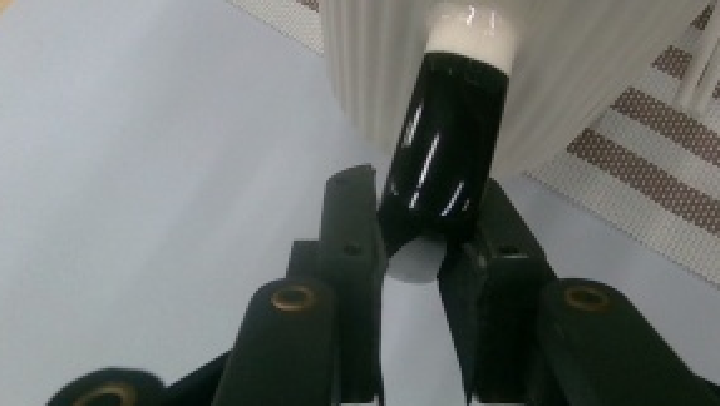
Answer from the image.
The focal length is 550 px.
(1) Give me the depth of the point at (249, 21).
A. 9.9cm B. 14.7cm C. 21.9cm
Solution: C
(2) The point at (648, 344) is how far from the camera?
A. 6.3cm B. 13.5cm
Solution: A
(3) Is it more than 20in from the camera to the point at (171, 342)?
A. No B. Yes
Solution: A
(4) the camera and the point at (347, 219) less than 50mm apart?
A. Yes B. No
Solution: B
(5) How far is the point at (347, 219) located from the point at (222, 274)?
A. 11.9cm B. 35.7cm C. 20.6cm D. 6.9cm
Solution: A
